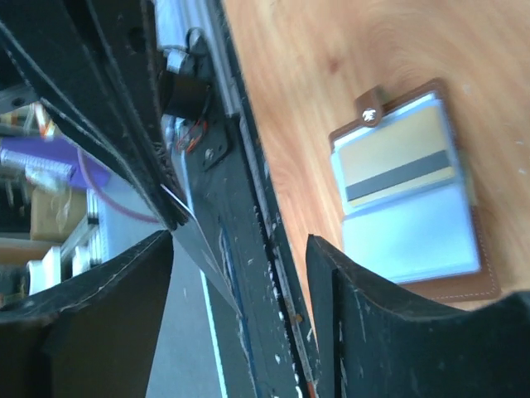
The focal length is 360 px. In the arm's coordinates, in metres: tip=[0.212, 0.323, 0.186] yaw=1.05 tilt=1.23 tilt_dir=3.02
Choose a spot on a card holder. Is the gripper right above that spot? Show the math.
Card holder: pixel (410, 227)
Where the gripper would land: (404, 247)
Gap right in the picture ≈ 0.004 m
Gap up in the picture ≈ 0.014 m
Picture right, in the arm's axes = (cos(yaw), sin(yaw)) = (cos(1.05), sin(1.05)) = (0.498, 0.867)
Picture up, in the arm's axes = (-sin(yaw), cos(yaw)) = (-0.867, 0.498)
Move = gap right × picture right + gap up × picture up = 0.004 × (0.498, 0.867) + 0.014 × (-0.867, 0.498) = (-0.010, 0.010) m
New position = tip + move = (0.212, 0.323) + (-0.010, 0.010) = (0.202, 0.333) m
Length of the move = √((-0.010)² + 0.010²) = 0.014 m
Lined up (within 0.02 m)? 0.014 < 0.02, so yes
